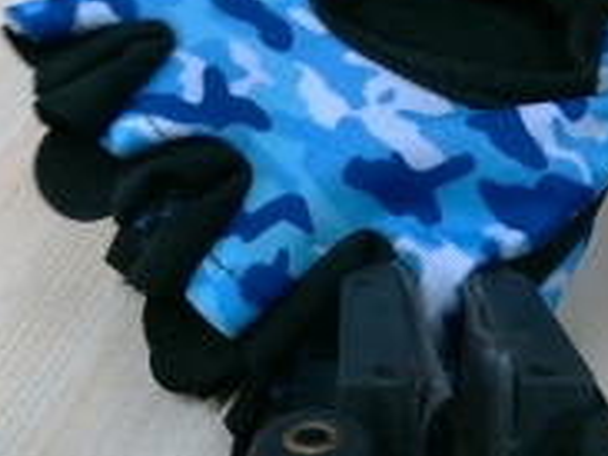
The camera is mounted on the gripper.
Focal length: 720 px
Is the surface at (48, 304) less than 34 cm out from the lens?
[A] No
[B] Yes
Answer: [B] Yes
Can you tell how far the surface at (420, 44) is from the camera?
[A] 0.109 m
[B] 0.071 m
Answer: [A] 0.109 m
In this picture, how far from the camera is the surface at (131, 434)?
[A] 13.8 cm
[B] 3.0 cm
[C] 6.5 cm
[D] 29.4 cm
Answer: [A] 13.8 cm
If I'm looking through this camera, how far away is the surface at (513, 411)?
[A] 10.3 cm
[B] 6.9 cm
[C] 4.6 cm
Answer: [B] 6.9 cm
